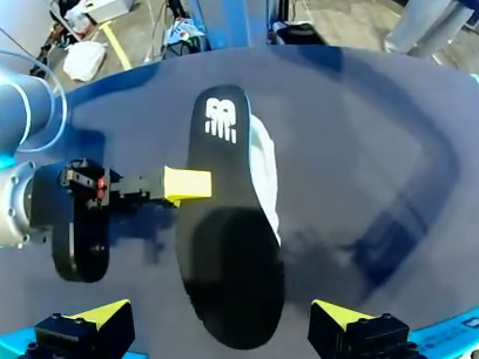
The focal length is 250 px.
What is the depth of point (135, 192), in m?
0.20
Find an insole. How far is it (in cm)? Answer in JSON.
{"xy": [228, 246], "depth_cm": 20.1}
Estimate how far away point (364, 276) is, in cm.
37.7
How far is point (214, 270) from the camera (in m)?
0.20
